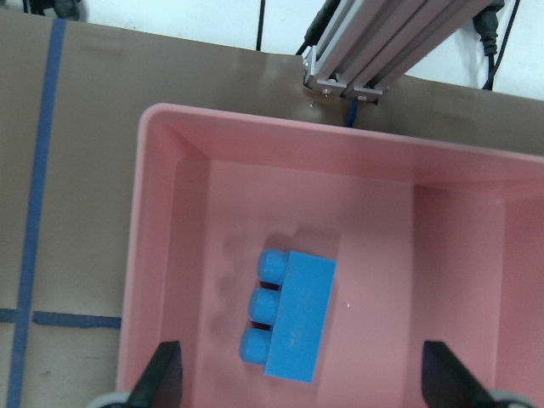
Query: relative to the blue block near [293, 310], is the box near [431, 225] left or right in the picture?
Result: Right
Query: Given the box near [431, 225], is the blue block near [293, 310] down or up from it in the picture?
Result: Down
